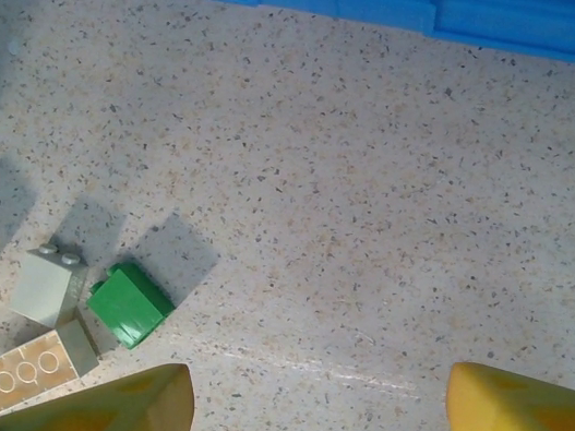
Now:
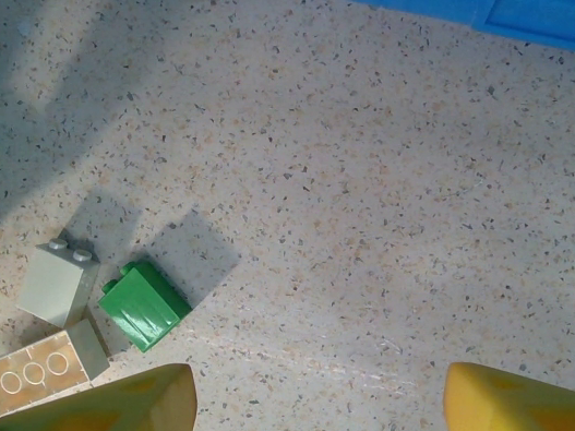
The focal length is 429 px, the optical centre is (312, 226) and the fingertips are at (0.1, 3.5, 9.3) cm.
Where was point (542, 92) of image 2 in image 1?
[497, 92]
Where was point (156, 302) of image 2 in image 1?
[141, 302]
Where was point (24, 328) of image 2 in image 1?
[18, 331]
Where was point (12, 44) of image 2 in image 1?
[2, 62]
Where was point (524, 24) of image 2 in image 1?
[471, 30]
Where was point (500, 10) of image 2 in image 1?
[444, 18]
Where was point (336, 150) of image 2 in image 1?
[306, 152]
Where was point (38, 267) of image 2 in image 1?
[30, 272]
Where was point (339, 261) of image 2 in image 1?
[313, 257]
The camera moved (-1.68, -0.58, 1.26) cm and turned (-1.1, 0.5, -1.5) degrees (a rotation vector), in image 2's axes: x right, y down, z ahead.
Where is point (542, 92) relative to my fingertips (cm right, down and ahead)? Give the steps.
Match in image 1: (497, 92)
Lens distortion: small
Corrected for the turn = (497, 92) rotated by (1.1, -0.5, 1.5) degrees = (497, 88)
Disparity in x = 497 - 542 = -45 px
Pixels from centre = 497 - 312 = 185 px
Depth = (focal length * move right - pixels from centre * move ahead) / disparity = (429 * (-1.68) - 185 * 1.26) / (-45) = (-720.72 - 233.1) / (-45) = -953.82 / (-45) = 21.2 cm
Right of the camera ≈ 11.5 cm
Down from the camera ≈ -6.7 cm
Offset = (right, down, depth) - fingertips = (11.5, -6.7, 21.2) - (0.1, 3.5, 9.3) = (11.4, -10.2, 11.9) cm
Between the fingers? no
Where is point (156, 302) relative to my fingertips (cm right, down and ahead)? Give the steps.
Match in image 1: (141, 302)
Lens distortion: small
Corrected for the turn = (141, 302) rotated by (1.1, -0.5, 1.5) degrees = (135, 289)
Disparity in x = 135 - 156 = -21 px
Pixels from centre = 135 - 312 = -177 px
Depth = (focal length * move right - pixels from centre * move ahead) / disparity = (429 * (-1.68) - (-177) * 1.26) / (-21) = (-720.72 - (-223.02)) / (-21) = -497.7 / (-21) = 23.7 cm
Right of the camera = (x - centre x) * depth / focal length = (156 - 312) * 23.7 / 429 = -8.6 cm
Down from the camera = (y - centre y) * depth / focal length = (302 - 226) * 23.7 / 429 = 4.2 cm
Offset = (right, down, depth) - fingertips = (-8.6, 4.2, 23.7) - (0.1, 3.5, 9.3) = (-8.7, 0.7, 14.4) cm
Between the fingers? no
